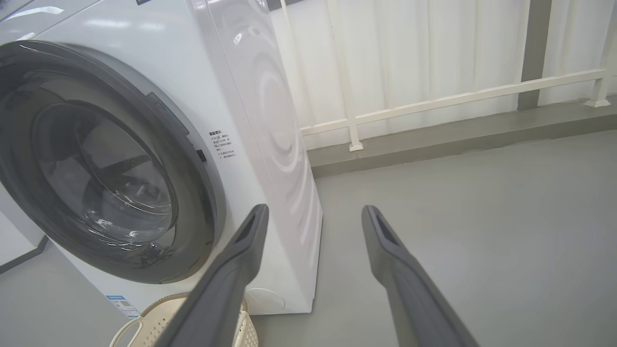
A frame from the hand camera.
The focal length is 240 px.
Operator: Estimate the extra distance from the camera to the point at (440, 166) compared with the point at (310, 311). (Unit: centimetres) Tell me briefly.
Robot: That's about 53.7 centimeters.
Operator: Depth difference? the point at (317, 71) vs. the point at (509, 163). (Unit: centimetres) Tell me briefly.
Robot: The point at (317, 71) sits 37.6 centimeters further back.
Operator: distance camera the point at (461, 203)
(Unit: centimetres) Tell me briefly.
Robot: 87.6 centimeters.
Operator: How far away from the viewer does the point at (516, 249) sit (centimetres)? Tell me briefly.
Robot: Approximately 63.7 centimeters.
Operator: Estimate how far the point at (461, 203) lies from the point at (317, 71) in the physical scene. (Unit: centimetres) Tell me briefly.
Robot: approx 104.7 centimeters
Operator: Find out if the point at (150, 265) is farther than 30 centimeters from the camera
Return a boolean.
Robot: True
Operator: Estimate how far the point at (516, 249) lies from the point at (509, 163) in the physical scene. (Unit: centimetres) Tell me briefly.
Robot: Estimated: 56.6 centimeters.
